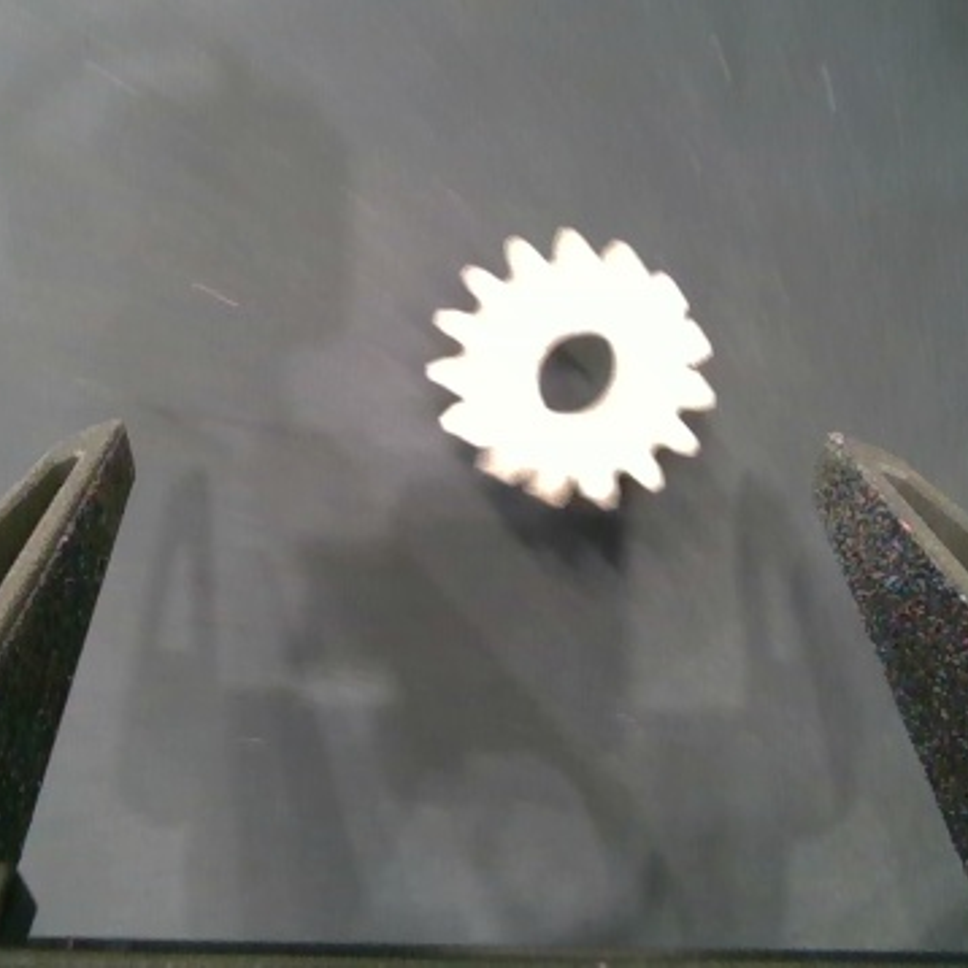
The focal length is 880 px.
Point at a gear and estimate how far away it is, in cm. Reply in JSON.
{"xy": [590, 293], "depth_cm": 14.0}
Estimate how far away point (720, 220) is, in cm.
16.3
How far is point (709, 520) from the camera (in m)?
0.161
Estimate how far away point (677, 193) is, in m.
0.163
